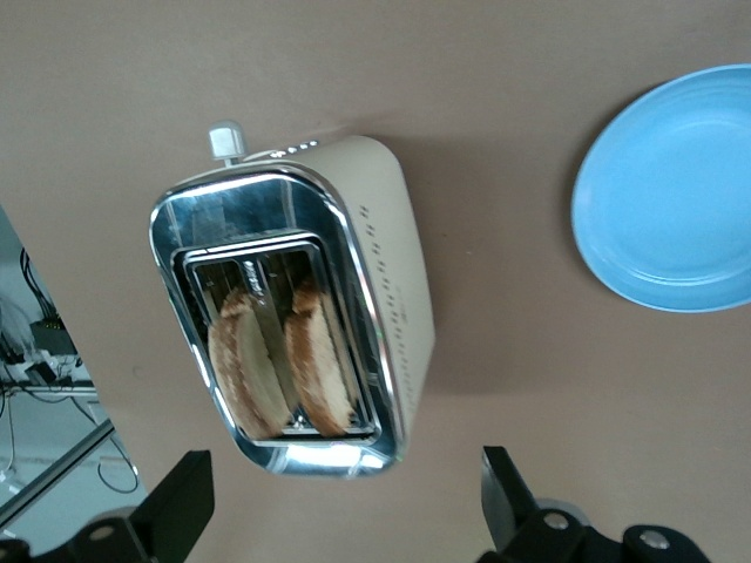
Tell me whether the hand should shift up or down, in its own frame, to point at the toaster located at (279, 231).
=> up
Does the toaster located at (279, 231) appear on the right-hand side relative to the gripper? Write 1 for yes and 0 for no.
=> 0
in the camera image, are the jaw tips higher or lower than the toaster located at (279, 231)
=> lower
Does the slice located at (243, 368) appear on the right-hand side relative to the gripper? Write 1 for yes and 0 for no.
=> 0
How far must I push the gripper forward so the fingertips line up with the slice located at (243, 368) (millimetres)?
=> 123 mm
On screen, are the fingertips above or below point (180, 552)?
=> above
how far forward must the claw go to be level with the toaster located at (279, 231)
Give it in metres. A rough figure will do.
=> 0.13 m
